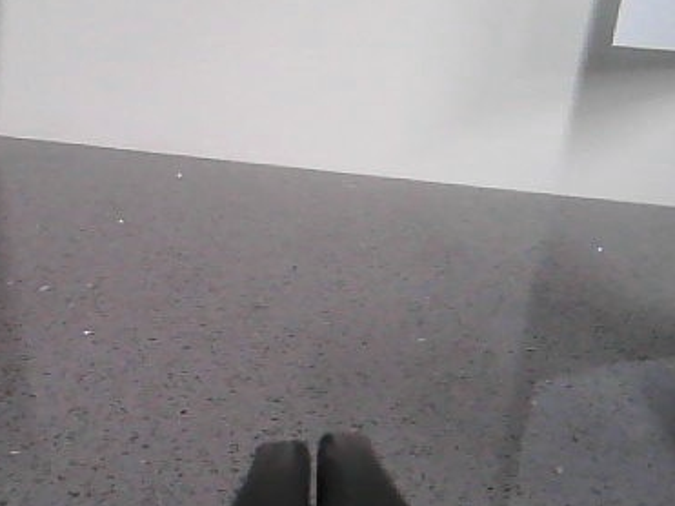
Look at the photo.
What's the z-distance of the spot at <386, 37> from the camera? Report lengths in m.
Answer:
0.659 metres.
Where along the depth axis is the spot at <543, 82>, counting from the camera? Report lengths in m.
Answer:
I'd say 0.666 metres.
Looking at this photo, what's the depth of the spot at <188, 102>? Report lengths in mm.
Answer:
Its depth is about 679 millimetres.
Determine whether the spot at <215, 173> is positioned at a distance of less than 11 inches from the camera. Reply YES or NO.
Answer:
NO
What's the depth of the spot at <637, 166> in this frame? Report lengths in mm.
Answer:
687 millimetres from the camera.
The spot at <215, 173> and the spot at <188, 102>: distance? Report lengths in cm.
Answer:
Best guess: 6.7 centimetres.
